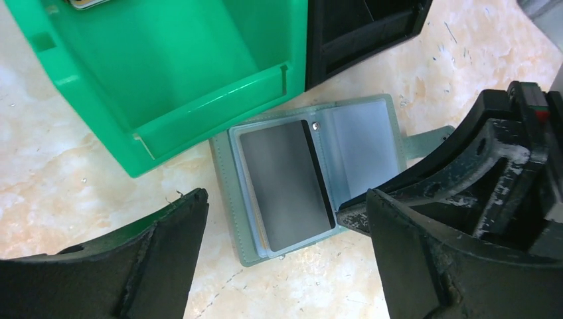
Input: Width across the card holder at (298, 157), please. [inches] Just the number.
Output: 4.0
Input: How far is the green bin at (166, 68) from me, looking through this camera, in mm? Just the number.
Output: 192
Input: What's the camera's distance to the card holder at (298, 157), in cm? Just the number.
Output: 21.5
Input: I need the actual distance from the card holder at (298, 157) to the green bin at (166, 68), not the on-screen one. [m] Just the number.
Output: 0.110
